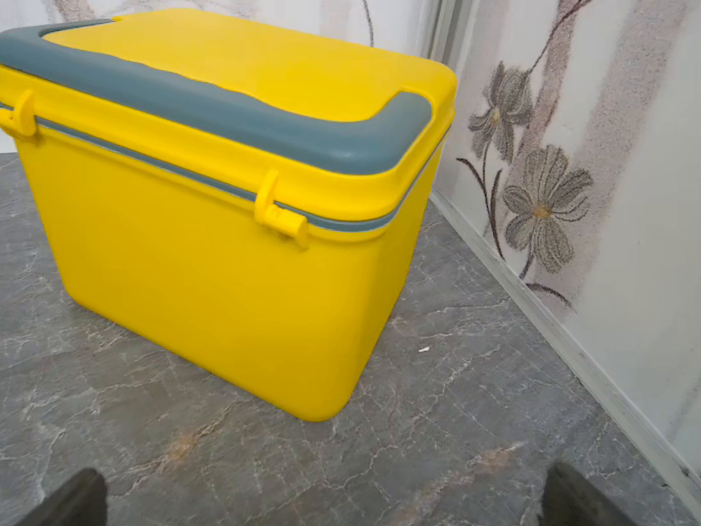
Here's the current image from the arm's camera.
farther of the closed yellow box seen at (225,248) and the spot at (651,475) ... spot at (651,475)
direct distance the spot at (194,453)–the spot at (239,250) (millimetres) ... 106
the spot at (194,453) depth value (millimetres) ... 220
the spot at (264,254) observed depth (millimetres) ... 187
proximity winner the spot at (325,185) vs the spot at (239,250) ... spot at (325,185)
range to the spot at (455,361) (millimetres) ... 300
